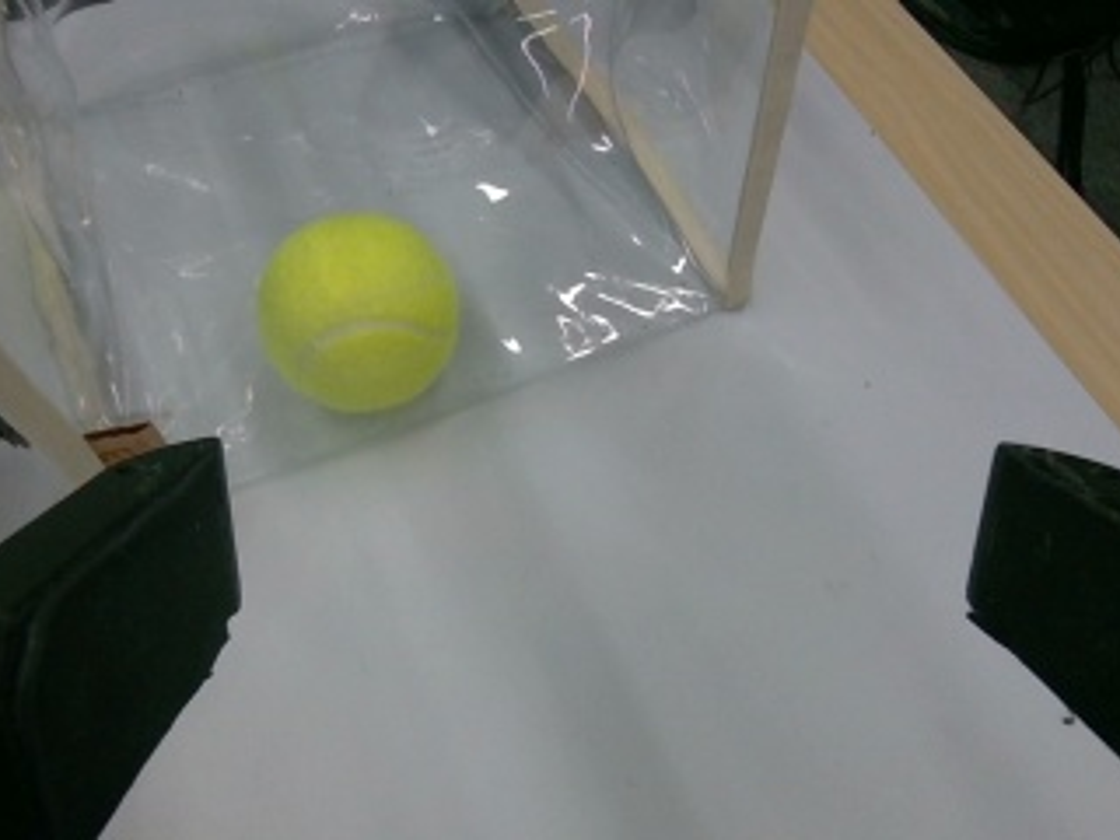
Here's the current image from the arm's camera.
<question>How far should the jaws open to grab the tennis ball at pixel (355, 306)? Roughly is fine.</question>
<answer>I'd put it at 6 centimetres.</answer>
<question>Give me the depth of the tennis ball at pixel (355, 306). Roughly is fine.</question>
<answer>Somewhere near 23 centimetres.</answer>
